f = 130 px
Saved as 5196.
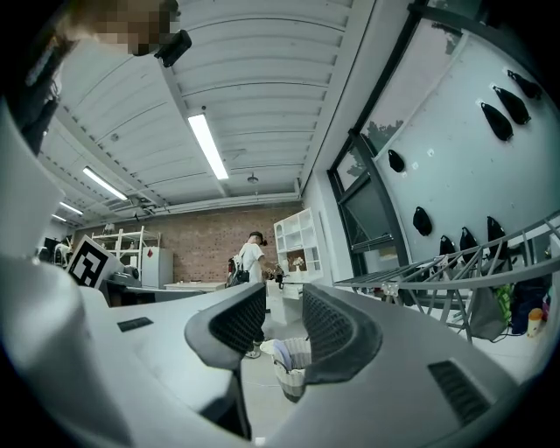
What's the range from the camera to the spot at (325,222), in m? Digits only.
2.1

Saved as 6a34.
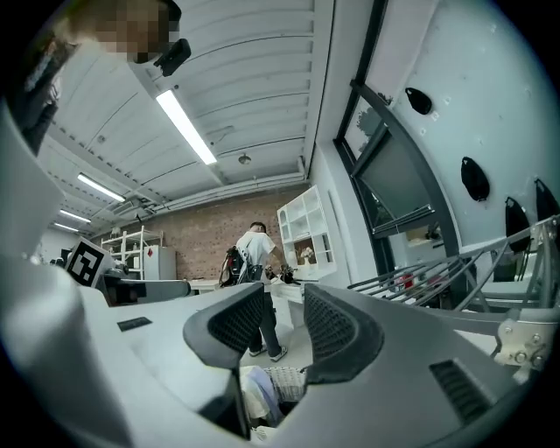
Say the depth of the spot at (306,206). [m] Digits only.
1.9

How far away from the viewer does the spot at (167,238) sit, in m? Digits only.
2.7

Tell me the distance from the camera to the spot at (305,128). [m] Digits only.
1.9

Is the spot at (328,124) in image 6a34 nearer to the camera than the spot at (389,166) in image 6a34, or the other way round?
spot at (389,166) in image 6a34

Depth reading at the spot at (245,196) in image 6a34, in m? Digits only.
2.9

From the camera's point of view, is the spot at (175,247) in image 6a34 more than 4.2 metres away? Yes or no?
no

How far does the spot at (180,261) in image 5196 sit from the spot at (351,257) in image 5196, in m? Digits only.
3.6

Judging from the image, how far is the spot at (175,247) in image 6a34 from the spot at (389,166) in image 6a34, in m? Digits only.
4.1

